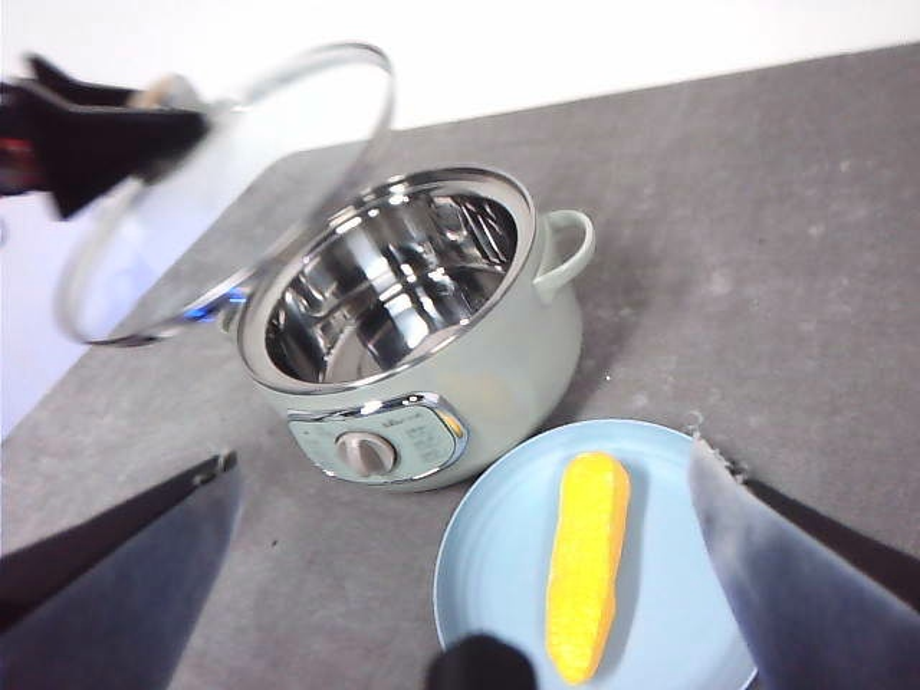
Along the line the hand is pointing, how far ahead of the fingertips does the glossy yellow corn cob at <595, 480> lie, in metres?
0.217 metres
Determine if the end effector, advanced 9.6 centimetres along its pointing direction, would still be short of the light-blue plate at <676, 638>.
yes
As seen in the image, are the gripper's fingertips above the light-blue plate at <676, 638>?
yes
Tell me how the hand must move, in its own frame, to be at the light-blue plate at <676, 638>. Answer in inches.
right by 4.3 inches, down by 7.9 inches, forward by 5.9 inches
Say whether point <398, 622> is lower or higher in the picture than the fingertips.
lower
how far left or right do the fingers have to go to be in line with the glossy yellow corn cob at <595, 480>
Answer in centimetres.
right by 7.5 centimetres
